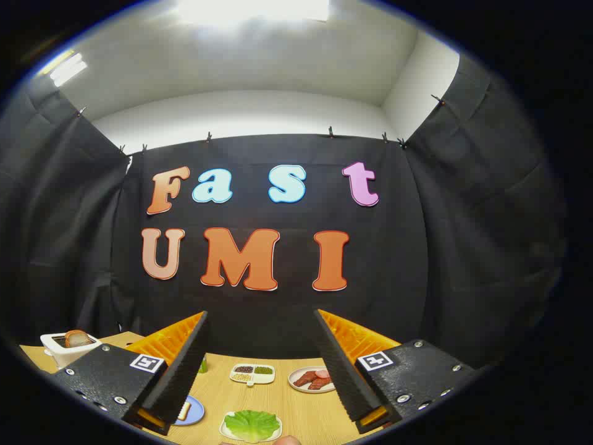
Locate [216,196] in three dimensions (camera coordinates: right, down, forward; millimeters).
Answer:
(-395, -155, 949)

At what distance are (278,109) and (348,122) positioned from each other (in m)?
0.720

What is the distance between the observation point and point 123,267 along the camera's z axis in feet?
2.767

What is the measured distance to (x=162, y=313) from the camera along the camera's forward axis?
795mm

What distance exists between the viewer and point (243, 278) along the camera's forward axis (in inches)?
33.04

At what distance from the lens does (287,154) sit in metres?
1.040

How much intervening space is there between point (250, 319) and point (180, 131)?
184.8 cm

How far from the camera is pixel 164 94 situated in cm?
154.2

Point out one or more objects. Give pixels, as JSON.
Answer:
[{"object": "brown bread slice", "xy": [76, 337]}, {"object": "blue round plate", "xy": [194, 410]}, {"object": "white tray", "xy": [227, 432]}, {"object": "pale wooden table", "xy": [294, 411]}, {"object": "ruffled green leafy greens", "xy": [251, 425]}]

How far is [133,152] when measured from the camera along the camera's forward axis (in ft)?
3.500

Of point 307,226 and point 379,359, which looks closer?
point 379,359

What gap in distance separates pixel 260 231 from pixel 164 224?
0.542 m

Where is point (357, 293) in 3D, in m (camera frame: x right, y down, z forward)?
(0.289, 0.358, 0.839)

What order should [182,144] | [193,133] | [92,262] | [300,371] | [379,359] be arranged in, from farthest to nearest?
[193,133], [182,144], [92,262], [300,371], [379,359]

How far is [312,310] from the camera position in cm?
80.9

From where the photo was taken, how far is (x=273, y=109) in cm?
171.6

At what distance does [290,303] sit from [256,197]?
58.2 centimetres

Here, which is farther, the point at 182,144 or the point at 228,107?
the point at 228,107
